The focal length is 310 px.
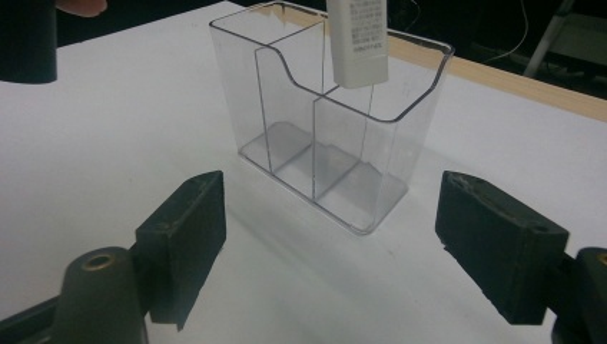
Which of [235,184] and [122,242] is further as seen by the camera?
[235,184]

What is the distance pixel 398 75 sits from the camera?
181 millimetres

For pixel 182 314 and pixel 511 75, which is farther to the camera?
pixel 511 75

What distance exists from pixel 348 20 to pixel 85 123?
0.278 meters

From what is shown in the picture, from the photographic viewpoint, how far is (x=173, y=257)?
0.214ft

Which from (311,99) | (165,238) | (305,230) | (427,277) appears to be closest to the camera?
(165,238)

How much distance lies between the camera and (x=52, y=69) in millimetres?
119

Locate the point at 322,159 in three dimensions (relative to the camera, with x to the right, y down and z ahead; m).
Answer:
(0.011, -0.007, 0.176)

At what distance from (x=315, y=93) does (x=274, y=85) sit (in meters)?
0.029

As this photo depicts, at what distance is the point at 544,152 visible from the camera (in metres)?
0.247

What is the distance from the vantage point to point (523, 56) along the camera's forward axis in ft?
4.906

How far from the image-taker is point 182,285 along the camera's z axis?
69 millimetres

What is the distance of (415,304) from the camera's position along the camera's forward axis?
0.165 m

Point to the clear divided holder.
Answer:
(337, 136)

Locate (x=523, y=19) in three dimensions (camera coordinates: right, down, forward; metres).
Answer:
(1.013, -0.699, 1.419)

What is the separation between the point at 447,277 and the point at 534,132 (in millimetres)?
174

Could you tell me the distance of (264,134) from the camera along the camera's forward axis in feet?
0.671

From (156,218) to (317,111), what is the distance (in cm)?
10.4
